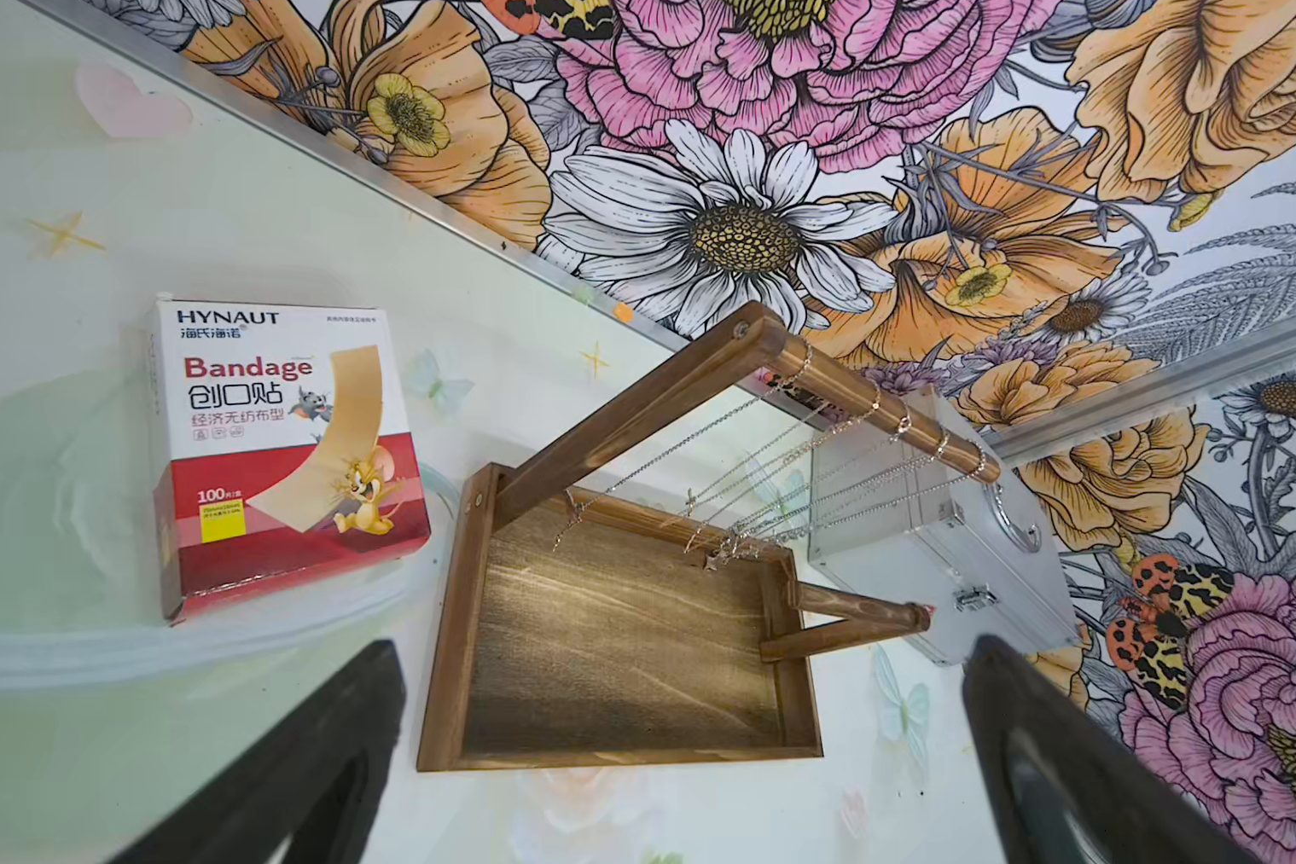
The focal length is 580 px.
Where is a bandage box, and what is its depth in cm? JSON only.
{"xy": [291, 495], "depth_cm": 27.1}
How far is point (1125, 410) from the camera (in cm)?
75.5
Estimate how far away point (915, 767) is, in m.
0.579
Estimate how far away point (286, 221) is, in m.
0.375
